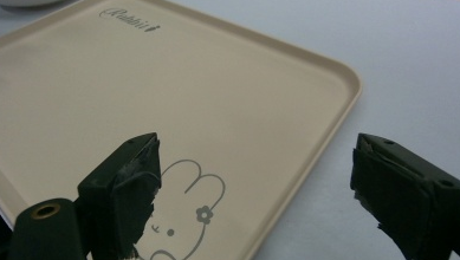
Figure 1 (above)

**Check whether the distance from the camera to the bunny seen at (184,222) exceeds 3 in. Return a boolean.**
True

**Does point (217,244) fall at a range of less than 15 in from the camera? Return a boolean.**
True

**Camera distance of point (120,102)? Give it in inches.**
9.6 in

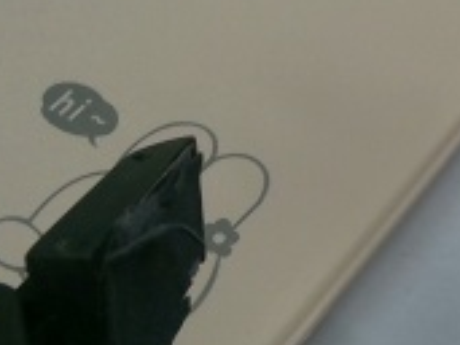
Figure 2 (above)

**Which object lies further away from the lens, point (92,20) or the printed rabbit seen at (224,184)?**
Point (92,20)

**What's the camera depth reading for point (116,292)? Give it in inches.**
3.0 in

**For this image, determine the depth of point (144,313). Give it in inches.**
3.2 in

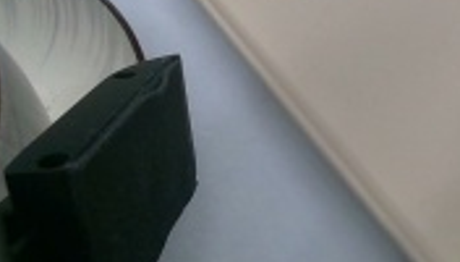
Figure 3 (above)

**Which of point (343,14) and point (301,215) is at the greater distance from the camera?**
Point (343,14)

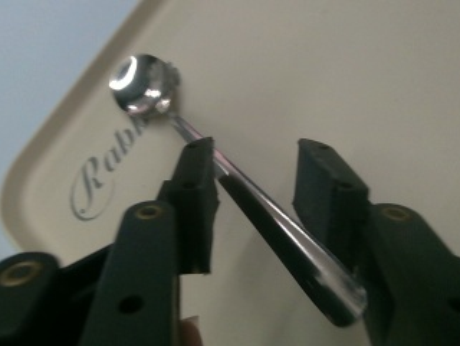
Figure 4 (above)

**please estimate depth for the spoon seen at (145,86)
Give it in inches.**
6.7 in

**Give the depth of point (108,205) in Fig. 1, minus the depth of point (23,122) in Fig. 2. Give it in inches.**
-6.1 in

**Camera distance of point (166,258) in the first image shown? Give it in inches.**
6.2 in

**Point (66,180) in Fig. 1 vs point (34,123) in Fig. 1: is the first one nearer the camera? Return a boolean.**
True

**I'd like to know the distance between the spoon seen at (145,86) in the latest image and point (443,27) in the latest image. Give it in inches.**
5.8 in

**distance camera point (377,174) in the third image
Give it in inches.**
6.6 in

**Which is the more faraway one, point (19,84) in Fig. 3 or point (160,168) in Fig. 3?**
Point (19,84) in Fig. 3

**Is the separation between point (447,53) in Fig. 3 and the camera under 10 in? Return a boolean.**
True

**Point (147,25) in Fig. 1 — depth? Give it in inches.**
12.9 in

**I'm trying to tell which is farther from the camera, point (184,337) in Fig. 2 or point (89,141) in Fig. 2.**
Point (89,141) in Fig. 2

